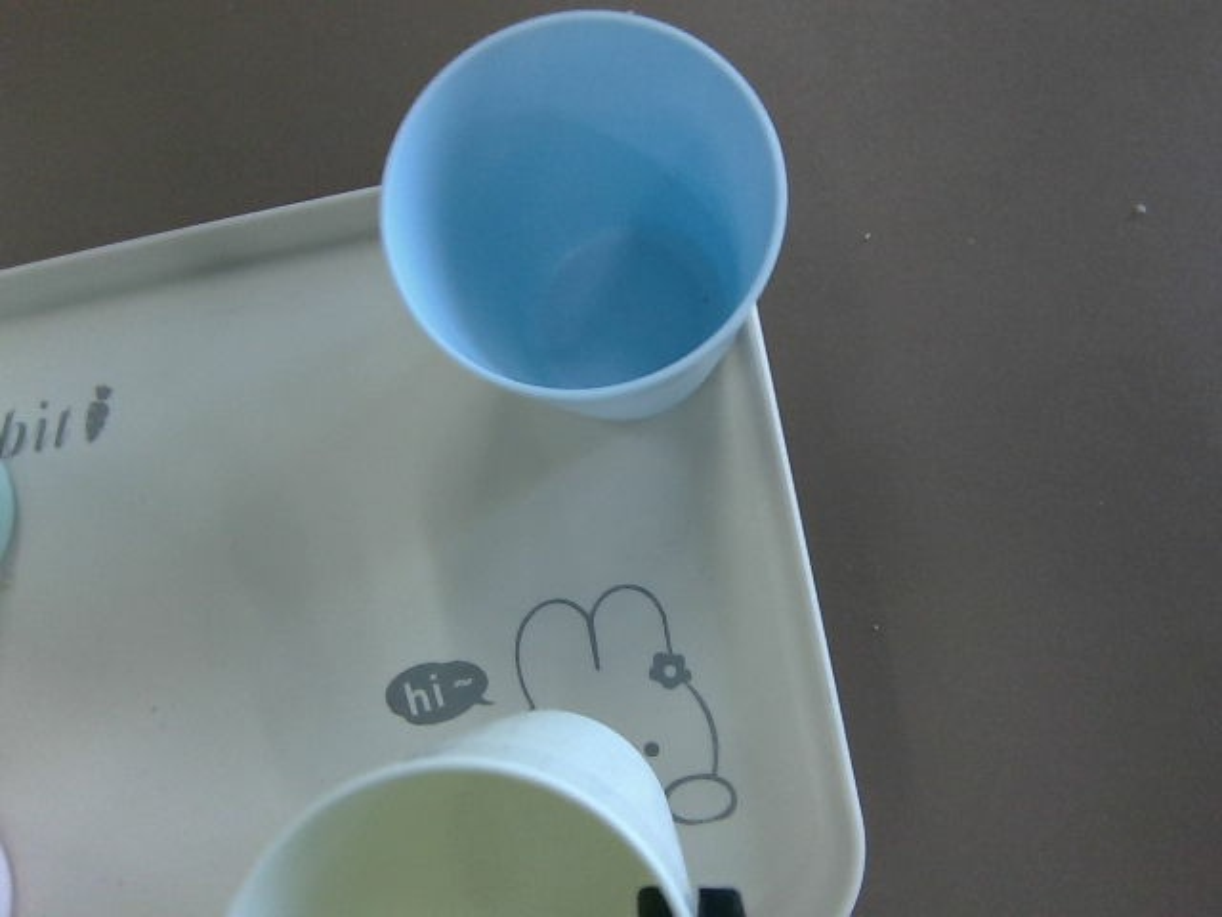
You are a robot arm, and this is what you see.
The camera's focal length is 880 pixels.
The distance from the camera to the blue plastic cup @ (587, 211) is 9.2 inches.
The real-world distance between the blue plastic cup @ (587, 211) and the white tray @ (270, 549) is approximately 5.1 inches.
